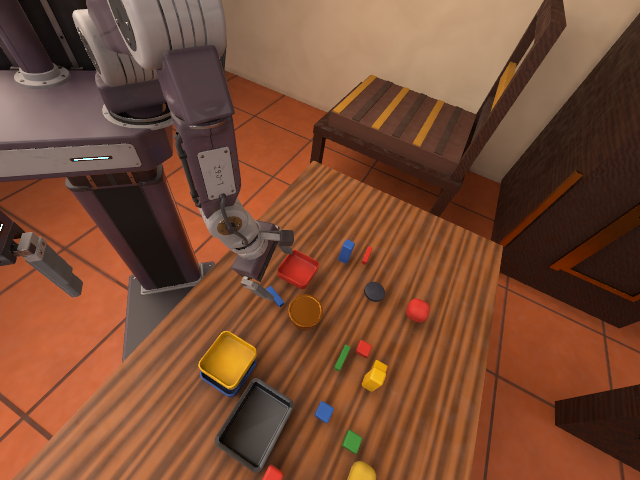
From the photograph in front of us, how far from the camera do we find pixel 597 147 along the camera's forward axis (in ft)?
4.495

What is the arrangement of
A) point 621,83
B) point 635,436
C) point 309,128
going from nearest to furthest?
1. point 635,436
2. point 621,83
3. point 309,128

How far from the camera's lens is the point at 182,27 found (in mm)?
263

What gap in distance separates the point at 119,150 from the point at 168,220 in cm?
54.6

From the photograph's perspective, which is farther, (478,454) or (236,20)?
(236,20)

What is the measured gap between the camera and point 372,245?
98.0 cm

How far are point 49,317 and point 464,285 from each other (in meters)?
1.915

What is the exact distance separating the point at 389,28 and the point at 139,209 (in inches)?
91.00

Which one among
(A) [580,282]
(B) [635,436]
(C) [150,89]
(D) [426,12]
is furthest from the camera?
(D) [426,12]

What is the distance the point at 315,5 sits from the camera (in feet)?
7.802

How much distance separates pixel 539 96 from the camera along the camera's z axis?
2.096 metres

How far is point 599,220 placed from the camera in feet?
4.737

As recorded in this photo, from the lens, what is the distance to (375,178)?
8.042 ft

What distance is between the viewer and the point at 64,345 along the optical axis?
4.547 ft

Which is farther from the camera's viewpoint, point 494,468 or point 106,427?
point 494,468

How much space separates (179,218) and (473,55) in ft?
7.626

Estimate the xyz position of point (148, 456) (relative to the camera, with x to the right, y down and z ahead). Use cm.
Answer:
(-34.4, 43.4, 57.8)

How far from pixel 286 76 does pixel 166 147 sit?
109.13 inches

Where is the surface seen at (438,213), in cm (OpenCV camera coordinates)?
(80.7, -18.1, 196.6)

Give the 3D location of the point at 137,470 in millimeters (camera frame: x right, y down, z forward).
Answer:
(-356, 450, 564)

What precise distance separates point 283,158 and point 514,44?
1.823 metres

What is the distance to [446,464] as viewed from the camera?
2.090 ft

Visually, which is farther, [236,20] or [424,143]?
[236,20]
